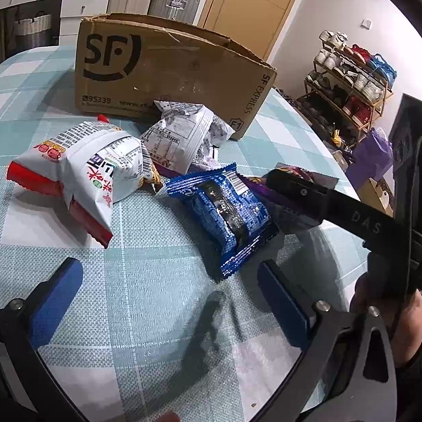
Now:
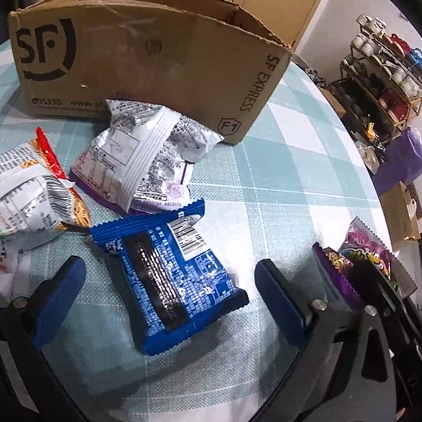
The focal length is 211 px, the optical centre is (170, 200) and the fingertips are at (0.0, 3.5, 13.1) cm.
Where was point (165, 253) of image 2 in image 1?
[225, 189]
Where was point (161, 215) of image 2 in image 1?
[215, 170]
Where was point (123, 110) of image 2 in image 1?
[173, 107]
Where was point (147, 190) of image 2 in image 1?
[197, 160]
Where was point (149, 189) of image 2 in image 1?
[197, 159]
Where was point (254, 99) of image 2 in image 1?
[253, 104]
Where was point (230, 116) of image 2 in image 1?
[237, 117]
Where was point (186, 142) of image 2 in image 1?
[215, 130]
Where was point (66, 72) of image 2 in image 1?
[124, 76]
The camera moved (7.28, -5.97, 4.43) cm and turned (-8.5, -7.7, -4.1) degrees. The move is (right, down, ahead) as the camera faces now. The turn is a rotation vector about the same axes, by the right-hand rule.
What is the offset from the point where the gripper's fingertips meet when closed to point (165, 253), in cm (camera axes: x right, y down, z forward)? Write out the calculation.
Same point in image 1: (225, 189)
Lens distortion: small
Corrected for the turn = (225, 189) rotated by (8.5, 7.7, 4.1) degrees = (260, 161)
Disparity in x = 260 − 165 = 95 px
Pixels from centre = 260 − 170 = 90 px
Depth = (focal length × move right − pixels from centre × move ahead) ÷ disparity = (211 × 7.28 − 90 × 4.43) ÷ 95 = (1536.08 − 398.7) ÷ 95 = 1137.38 ÷ 95 = 12.0 cm
Right of the camera = (x − centre x) × depth ÷ focal length = (165 − 170) × 12.0 ÷ 211 = -0.3 cm
Down from the camera = (y − centre y) × depth ÷ focal length = (253 − 200) × 12.0 ÷ 211 = 3.0 cm
Offset = (right, down, depth) − fingertips = (-0.3, 3.0, 12.0) − (0.0, 3.5, 13.1) = (-0.3, -0.5, -1.1) cm
Between the fingers? yes
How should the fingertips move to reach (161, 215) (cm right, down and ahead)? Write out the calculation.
Same point in image 1: (215, 170)
Lens distortion: small
Corrected for the turn = (215, 170) rotated by (8.5, 7.7, 4.1) degrees = (251, 140)
Disparity in x = 251 − 161 = 90 px
Pixels from centre = 251 − 170 = 81 px
Depth = (focal length × move right − pixels from centre × move ahead) ÷ disparity = (211 × 7.28 − 81 × 4.43) ÷ 90 = (1536.08 − 358.83) ÷ 90 = 1177.25 ÷ 90 = 13.1 cm
Right of the camera = (x − centre x) × depth ÷ focal length = (161 − 170) × 13.1 ÷ 211 = -0.6 cm
Down from the camera = (y − centre y) × depth ÷ focal length = (215 − 200) × 13.1 ÷ 211 = 0.9 cm
Offset = (right, down, depth) − fingertips = (-0.6, 0.9, 13.1) − (0.0, 3.5, 13.1) = (-0.6, -2.6, 0.0) cm
Between the fingers? no
